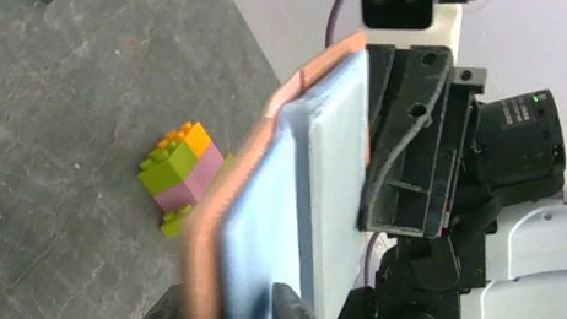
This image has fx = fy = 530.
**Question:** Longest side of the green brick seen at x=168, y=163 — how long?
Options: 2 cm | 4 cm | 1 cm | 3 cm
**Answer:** 4 cm

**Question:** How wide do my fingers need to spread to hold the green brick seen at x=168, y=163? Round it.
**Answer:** 3 cm

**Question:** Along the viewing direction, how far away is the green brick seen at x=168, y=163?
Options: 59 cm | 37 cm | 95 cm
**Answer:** 37 cm

